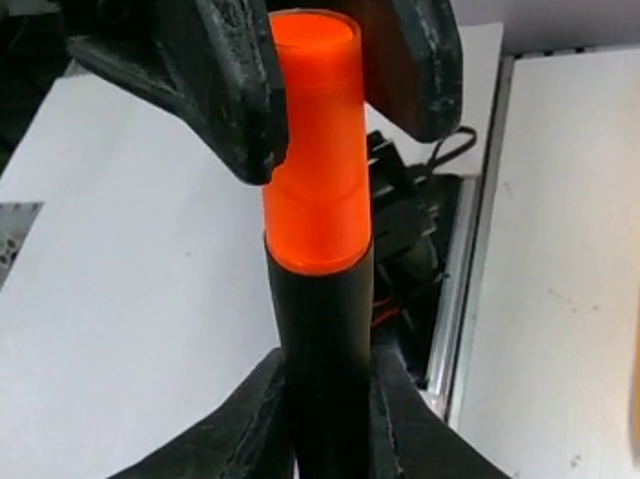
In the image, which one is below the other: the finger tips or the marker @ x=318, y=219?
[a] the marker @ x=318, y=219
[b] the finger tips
[b]
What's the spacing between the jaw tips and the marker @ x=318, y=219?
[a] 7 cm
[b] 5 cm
[b]
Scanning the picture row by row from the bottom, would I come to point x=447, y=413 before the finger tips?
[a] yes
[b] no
[a]
